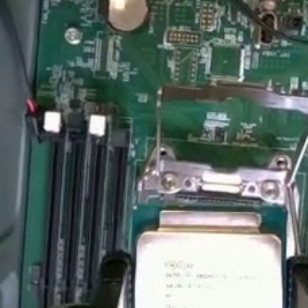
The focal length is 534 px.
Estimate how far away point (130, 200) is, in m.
0.25
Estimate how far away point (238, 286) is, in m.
0.14
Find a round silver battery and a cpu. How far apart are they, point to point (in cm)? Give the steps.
Round silver battery: at (126, 8), depth ≈ 24.8 cm
Cpu: at (208, 301), depth ≈ 14.4 cm
Offset in the image plane ≈ 10.4 cm
Depth offset = 24.8 − 14.4 = 10.4 cm
Distance = √(offset in the image plane² + depth offset²) = √(10.4² + 10.4²) = 14.7 cm
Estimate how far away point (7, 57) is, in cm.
21.9
